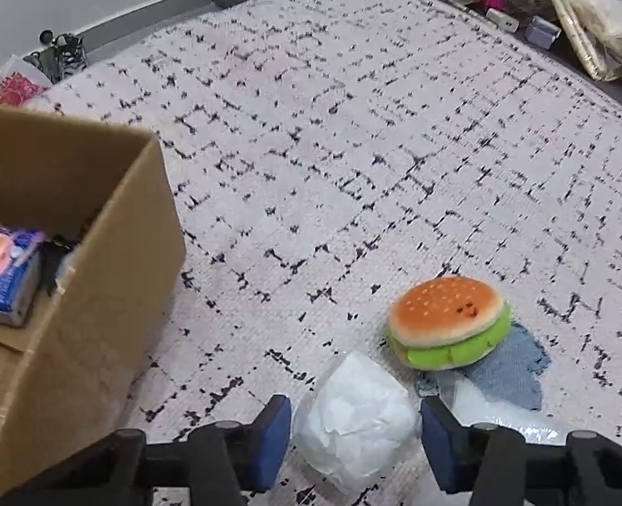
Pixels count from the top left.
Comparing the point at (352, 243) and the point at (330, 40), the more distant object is the point at (330, 40).
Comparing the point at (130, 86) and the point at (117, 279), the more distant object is the point at (130, 86).
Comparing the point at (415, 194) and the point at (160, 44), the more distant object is the point at (160, 44).
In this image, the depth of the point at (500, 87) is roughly 41.3 centimeters.
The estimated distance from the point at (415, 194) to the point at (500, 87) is 21.7 centimeters.
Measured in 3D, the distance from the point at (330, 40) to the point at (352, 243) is 25.1 centimeters.
